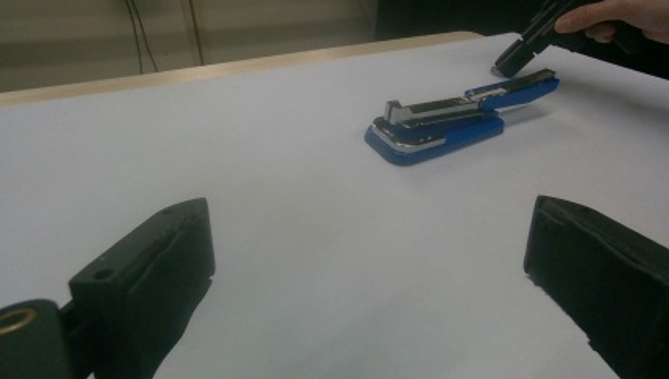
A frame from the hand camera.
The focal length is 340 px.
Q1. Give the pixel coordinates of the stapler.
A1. [442, 125]

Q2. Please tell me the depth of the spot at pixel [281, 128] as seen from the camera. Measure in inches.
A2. That's 12.3 in.

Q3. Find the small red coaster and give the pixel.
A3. There isn't a small red coaster in this view.

